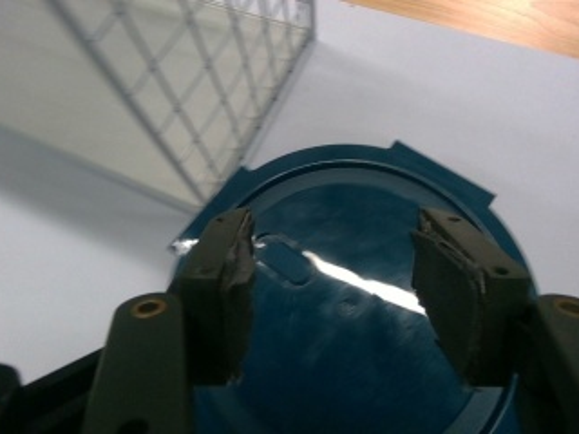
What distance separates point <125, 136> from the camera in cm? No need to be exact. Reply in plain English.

The camera sees point <125, 136> at a depth of 26 centimeters.

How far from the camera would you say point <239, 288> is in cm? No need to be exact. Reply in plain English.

Seen from the camera, point <239, 288> lies at a depth of 9 centimeters.

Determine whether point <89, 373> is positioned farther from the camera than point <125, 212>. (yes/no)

No

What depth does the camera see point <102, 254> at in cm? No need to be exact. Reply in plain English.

The z-distance from the camera to point <102, 254> is 25 centimeters.

